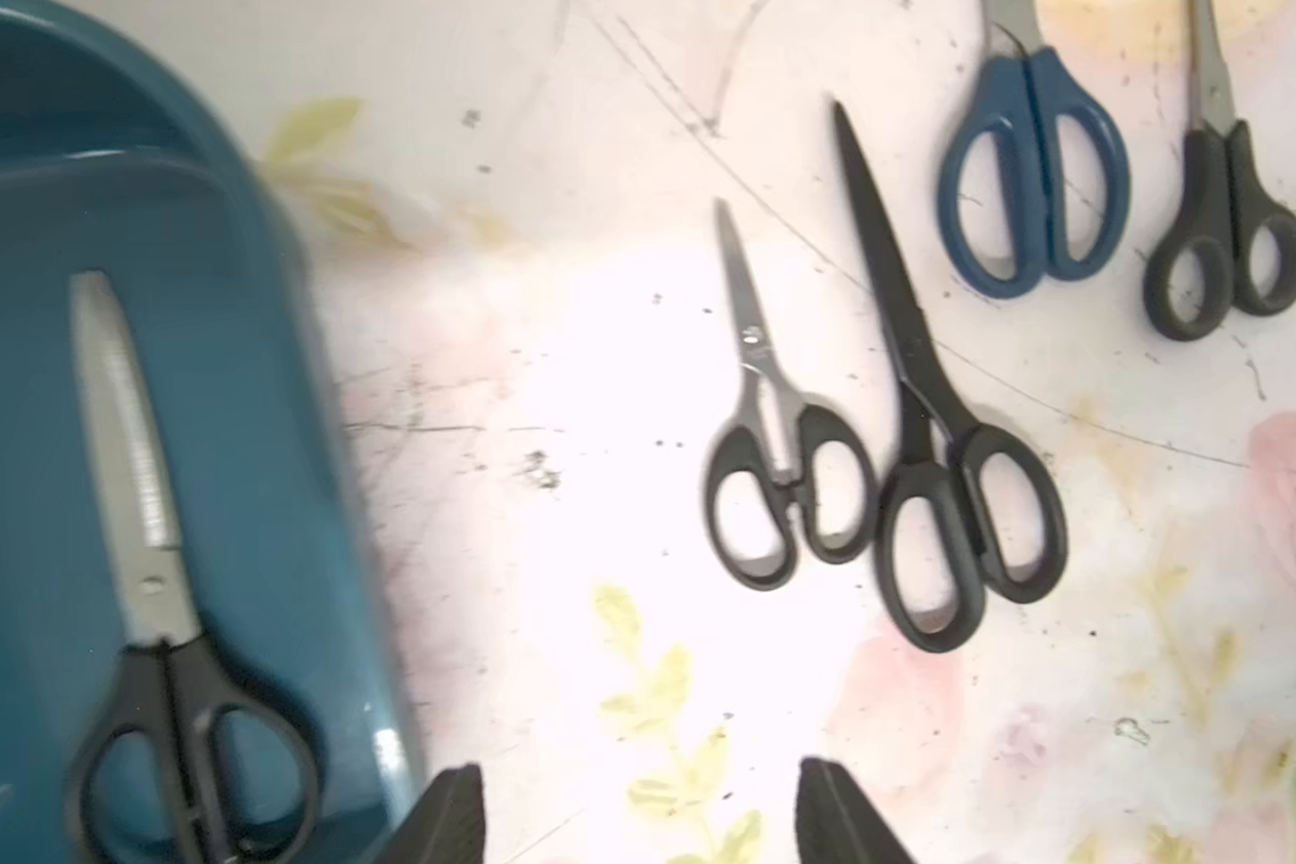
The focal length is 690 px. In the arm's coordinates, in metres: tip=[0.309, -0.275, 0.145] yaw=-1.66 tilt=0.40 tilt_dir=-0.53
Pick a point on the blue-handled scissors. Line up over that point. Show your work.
Blue-handled scissors: at (1025, 90)
Spot straight below the gripper: (571, 540)
Gap right in the image ≈ 0.141 m
Gap up in the image ≈ 0.131 m
Image right, in the arm's axes = (cos(yaw), sin(yaw)) = (cos(-1.66), sin(-1.66)) = (-0.089, -0.996)
Image up, in the arm's axes = (-sin(yaw), cos(yaw)) = (0.996, -0.089)
Move = gap right · image right + gap up · image up = 0.141 · (-0.089, -0.996) + 0.131 · (0.996, -0.089) = (0.118, -0.152) m
Goal = tip + move = (0.309, -0.275) + (0.118, -0.152) = (0.427, -0.427) m
Distance to move = √(0.118² + (-0.152)²) = 0.192 m
Lined up before the move (within 0.02 m)? 0.192 ≥ 0.02, so no
